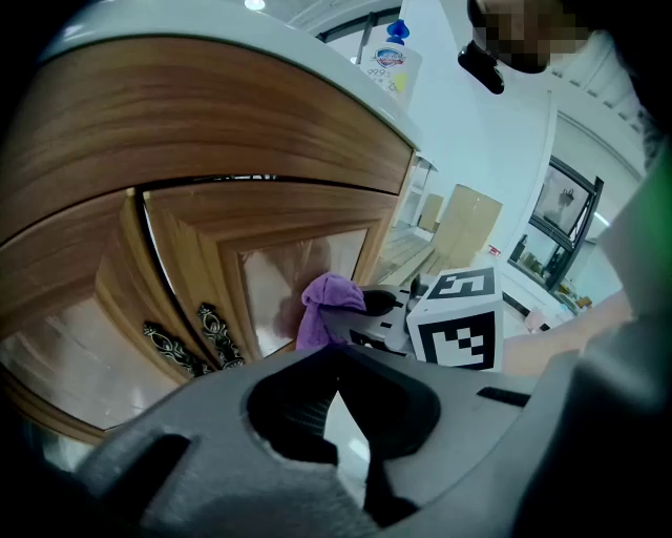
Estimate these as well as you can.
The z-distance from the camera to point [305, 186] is 4.3in.
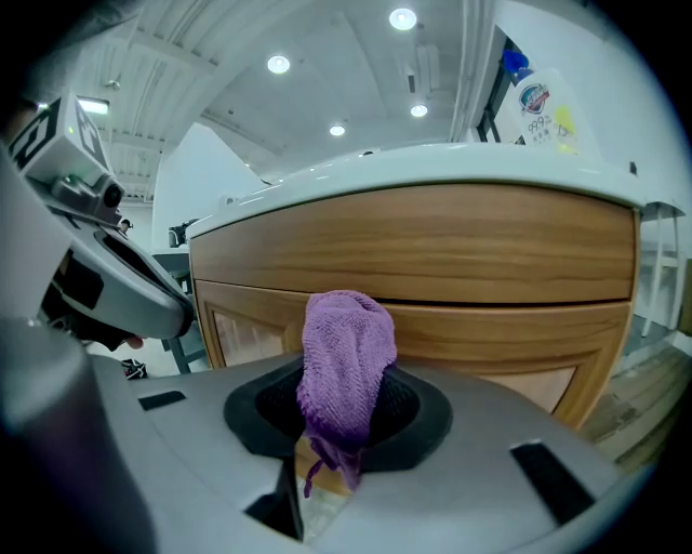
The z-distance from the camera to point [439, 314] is 3.5in.
